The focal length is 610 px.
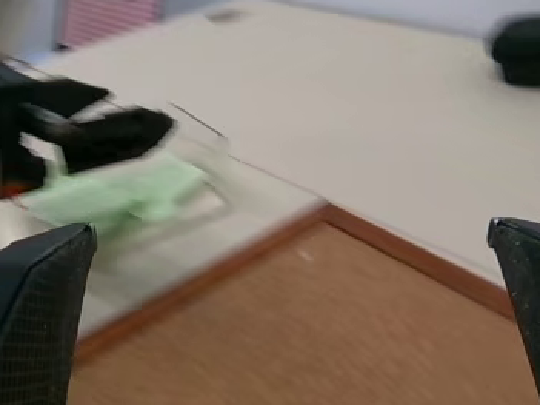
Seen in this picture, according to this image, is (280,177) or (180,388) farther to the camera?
(280,177)

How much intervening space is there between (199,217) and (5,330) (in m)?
0.36

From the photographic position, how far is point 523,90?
1.909ft

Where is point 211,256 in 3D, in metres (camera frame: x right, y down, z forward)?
(-0.038, 0.034, 0.391)

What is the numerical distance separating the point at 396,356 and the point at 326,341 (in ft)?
0.11

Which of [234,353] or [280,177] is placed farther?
[280,177]

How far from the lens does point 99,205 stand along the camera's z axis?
0.43 m

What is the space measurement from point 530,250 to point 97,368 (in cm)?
24.9

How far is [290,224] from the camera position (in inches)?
15.40

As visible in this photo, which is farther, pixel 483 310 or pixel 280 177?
pixel 280 177

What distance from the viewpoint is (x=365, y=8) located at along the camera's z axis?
2.549 ft

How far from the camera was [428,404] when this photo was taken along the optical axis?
269 millimetres

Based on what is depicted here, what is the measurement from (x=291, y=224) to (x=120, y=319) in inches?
4.94

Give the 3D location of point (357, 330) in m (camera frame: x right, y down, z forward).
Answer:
(0.043, 0.064, 0.310)

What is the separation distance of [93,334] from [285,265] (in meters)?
0.12

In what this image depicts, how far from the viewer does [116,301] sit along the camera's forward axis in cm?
35.7

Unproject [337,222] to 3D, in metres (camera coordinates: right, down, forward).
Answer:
(0.042, 0.012, 0.392)

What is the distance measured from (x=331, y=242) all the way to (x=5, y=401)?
32.1 centimetres

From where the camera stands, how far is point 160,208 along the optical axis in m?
0.42

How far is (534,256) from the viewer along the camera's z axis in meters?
0.09

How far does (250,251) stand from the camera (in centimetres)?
36.8
